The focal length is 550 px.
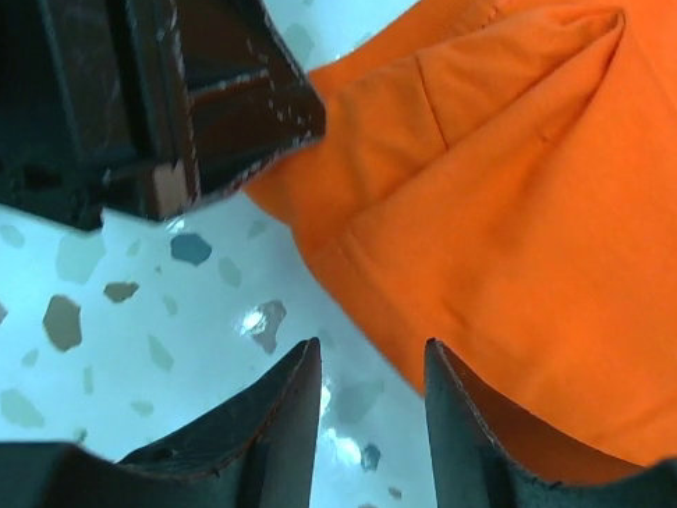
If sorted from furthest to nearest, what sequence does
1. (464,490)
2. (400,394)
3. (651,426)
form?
1. (400,394)
2. (651,426)
3. (464,490)

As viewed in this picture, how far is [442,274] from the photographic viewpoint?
0.172 metres

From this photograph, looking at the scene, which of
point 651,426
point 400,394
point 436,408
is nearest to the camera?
point 436,408

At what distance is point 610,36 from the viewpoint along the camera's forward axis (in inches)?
6.25

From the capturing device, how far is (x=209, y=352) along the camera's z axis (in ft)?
0.673

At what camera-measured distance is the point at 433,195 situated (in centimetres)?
16.6

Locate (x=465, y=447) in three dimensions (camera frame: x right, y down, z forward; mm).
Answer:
(19, 30, 81)

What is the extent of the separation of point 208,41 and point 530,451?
11.2 cm

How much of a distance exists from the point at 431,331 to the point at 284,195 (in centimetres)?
6.6

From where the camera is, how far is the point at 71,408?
21.1 cm

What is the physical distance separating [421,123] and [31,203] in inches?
4.19

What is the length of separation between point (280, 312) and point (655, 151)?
0.135m

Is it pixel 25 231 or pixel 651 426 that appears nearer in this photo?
pixel 651 426

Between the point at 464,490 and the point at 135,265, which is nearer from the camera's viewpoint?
the point at 464,490

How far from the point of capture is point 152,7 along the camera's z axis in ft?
0.330

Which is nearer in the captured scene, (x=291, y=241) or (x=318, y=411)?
(x=318, y=411)

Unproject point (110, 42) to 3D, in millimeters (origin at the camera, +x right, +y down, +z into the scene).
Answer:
(-37, -34, 93)

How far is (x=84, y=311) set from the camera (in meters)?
0.212

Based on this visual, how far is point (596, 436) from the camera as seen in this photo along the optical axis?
171 mm

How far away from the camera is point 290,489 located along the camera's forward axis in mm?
96

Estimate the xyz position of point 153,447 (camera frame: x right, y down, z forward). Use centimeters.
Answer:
(-2.6, 2.8, 7.8)

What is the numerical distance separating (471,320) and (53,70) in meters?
0.130

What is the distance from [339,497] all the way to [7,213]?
0.544 feet
